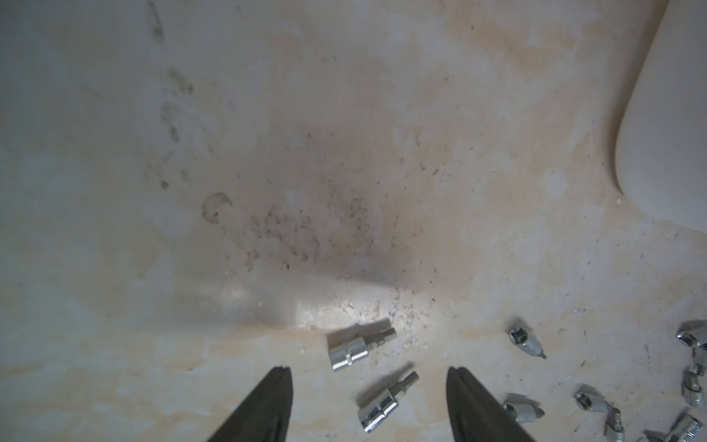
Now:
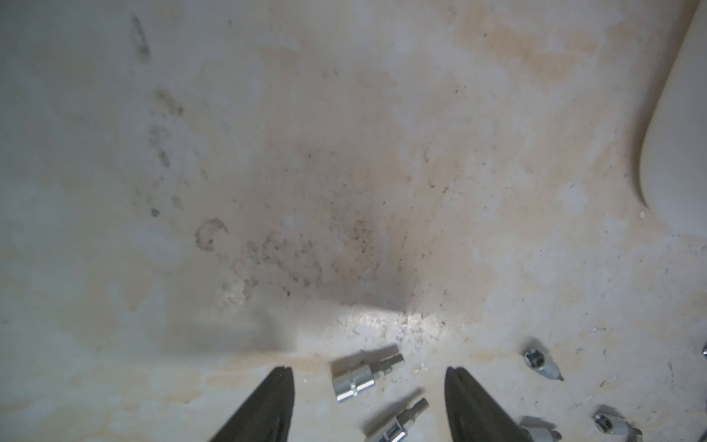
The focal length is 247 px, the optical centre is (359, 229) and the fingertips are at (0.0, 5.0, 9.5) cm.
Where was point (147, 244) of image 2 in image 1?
[156, 215]
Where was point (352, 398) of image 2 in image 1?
[347, 368]
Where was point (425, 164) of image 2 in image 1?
[417, 147]
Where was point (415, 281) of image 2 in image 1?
[406, 258]
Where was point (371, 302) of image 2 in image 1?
[366, 278]
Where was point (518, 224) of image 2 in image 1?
[503, 207]
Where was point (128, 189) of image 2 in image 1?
[140, 162]
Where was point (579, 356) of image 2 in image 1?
[561, 336]
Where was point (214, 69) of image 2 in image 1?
[223, 51]
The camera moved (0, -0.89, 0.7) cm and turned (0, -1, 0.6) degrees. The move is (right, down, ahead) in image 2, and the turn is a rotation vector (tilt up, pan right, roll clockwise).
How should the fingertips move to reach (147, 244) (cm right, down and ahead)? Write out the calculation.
Same point in image 1: (156, 215)
Lens distortion: small
Corrected for the turn = (156, 215) rotated by (0, 1, -0.6) degrees = (163, 217)
Shift in y = 217 - 244 = -27 px
Pixels from centre = 217 - 229 = -12 px
Depth = (focal length * move down - pixels from centre * move ahead) / shift = (247 * (-0.89) - (-12) * 0.7) / (-27) = (-219.83 - (-8.4)) / (-27) = -211.43 / (-27) = 7.8 cm
Right of the camera = (x - centre x) * depth / focal length = (147 - 359) * 7.8 / 247 = -6.7 cm
Down from the camera = (y - centre y) * depth / focal length = (244 - 229) * 7.8 / 247 = 0.5 cm
Offset = (right, down, depth) - fingertips = (-6.7, 0.5, 7.8) - (0.0, 5.0, 9.5) = (-6.7, -4.5, -1.7) cm
Between the fingers? no
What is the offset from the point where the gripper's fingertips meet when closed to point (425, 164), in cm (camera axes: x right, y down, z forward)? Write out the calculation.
Same point in image 1: (417, 147)
Lens distortion: small
Corrected for the turn = (417, 147) rotated by (0, 1, -0.6) degrees = (421, 146)
Shift in y = 146 - 164 = -18 px
Pixels from centre = 146 - 229 = -83 px
Depth = (focal length * move down - pixels from centre * move ahead) / shift = (247 * (-0.89) - (-83) * 0.7) / (-18) = (-219.83 - (-58.1)) / (-18) = -161.73 / (-18) = 9.0 cm
Right of the camera: about 2.4 cm
Down from the camera: about -2.2 cm
Offset = (right, down, depth) - fingertips = (2.4, -2.2, 9.0) - (0.0, 5.0, 9.5) = (2.4, -7.2, -0.5) cm
Between the fingers? no
